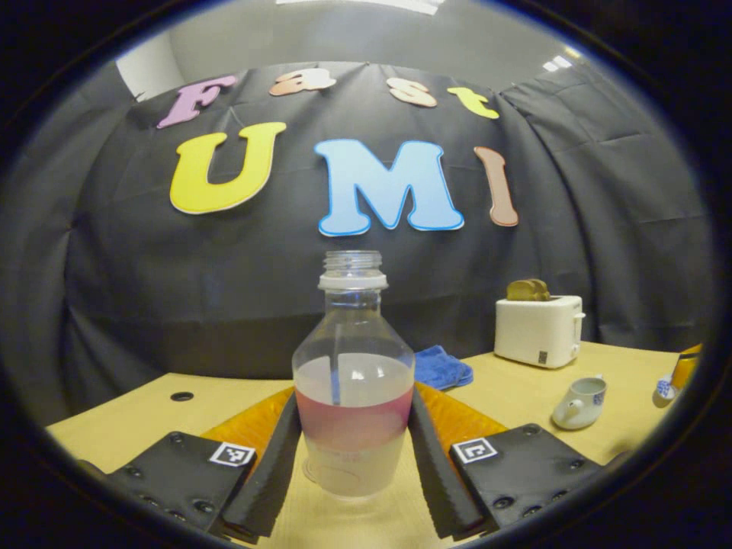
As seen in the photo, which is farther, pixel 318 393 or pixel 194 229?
pixel 194 229

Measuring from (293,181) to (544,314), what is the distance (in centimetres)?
68.8

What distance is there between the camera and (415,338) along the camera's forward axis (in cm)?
57.7

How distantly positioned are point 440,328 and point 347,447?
0.535m

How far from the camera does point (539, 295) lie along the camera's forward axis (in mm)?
465

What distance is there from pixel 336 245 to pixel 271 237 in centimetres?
15.6

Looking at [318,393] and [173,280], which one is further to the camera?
[173,280]

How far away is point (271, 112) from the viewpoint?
571 mm

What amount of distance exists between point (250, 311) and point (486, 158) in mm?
890

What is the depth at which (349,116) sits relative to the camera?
606 millimetres

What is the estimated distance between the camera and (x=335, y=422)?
9.2cm

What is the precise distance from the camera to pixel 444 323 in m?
0.589

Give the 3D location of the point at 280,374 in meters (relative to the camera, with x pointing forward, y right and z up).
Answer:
(0.524, -0.205, -0.280)

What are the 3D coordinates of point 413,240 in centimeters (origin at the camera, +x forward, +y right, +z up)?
(59.0, 11.9, 9.5)

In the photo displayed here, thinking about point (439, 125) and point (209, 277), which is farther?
point (439, 125)

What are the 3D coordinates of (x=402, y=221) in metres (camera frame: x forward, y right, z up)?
(0.590, 0.092, 0.150)

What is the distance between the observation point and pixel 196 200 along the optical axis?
0.511m

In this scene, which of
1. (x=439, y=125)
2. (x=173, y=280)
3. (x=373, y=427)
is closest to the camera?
(x=373, y=427)

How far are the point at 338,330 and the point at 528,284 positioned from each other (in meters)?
0.557

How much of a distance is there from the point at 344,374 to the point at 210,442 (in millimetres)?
68

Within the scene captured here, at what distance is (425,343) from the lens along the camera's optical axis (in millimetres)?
581

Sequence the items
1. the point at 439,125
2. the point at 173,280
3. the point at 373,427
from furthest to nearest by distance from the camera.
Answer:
the point at 439,125
the point at 173,280
the point at 373,427

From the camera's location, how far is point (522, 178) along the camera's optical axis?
27.08 inches
